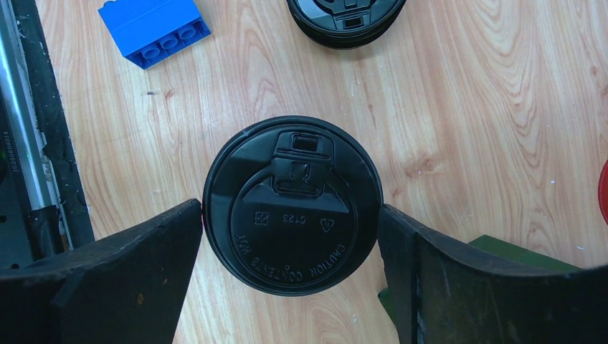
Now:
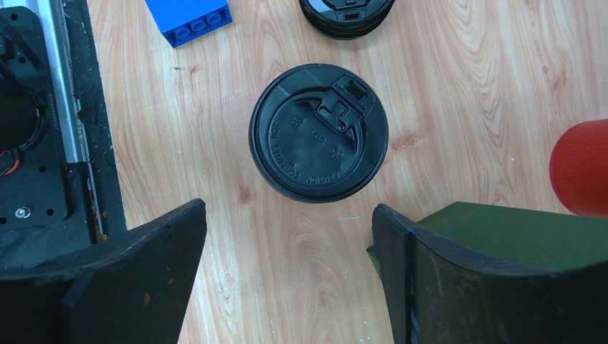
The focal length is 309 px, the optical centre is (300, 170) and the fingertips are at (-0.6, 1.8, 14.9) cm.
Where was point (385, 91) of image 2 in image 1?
[396, 107]
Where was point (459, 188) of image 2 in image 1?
[487, 219]
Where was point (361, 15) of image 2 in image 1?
[364, 20]
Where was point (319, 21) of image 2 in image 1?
[313, 31]
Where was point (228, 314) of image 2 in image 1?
out of view
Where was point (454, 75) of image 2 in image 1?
[479, 84]
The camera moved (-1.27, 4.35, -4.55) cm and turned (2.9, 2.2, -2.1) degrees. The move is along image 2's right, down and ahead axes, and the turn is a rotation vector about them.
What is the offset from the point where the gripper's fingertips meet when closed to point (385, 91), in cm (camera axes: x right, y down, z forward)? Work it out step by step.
Same point in image 1: (396, 107)
Lens distortion: small
With the camera's turn undone = (396, 107) rotated by (-2.9, -2.2, 2.1) degrees = (384, 127)
Shift in y = 127 - 91 = 36 px
Pixels from centre = 127 - 170 = -43 px
Depth = (focal length * move down - pixels from centre * move ahead) / shift = (309 * 4.35 - (-43) * (-4.55)) / 36 = (1344.15 - 195.65) / 36 = 1148.5 / 36 = 31.9 cm
Right of the camera = (x - centre x) * depth / focal length = (385 - 300) * 31.9 / 309 = 8.8 cm
Down from the camera = (y - centre y) * depth / focal length = (91 - 170) * 31.9 / 309 = -8.2 cm
Offset = (right, down, depth) - fingertips = (8.8, -8.2, 31.9) - (-0.6, 1.8, 14.9) = (9.4, -10.0, 17.0) cm
Is that point where the fingertips would close? no
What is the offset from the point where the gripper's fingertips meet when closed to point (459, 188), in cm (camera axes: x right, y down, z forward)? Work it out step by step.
Same point in image 1: (487, 219)
Lens distortion: small
With the camera's turn undone = (487, 219) rotated by (-2.9, -2.2, 2.1) degrees = (471, 240)
Shift in y = 240 - 188 = 52 px
Pixels from centre = 240 - 170 = 70 px
Depth = (focal length * move down - pixels from centre * move ahead) / shift = (309 * 4.35 - 70 * (-4.55)) / 52 = (1344.15 - (-318.5)) / 52 = 1662.65 / 52 = 32.0 cm
Right of the camera = (x - centre x) * depth / focal length = (459 - 300) * 32.0 / 309 = 16.5 cm
Down from the camera = (y - centre y) * depth / focal length = (188 - 170) * 32.0 / 309 = 1.9 cm
Offset = (right, down, depth) - fingertips = (16.5, 1.9, 32.0) - (-0.6, 1.8, 14.9) = (17.1, 0.1, 17.1) cm
Is that point where the fingertips would close? no
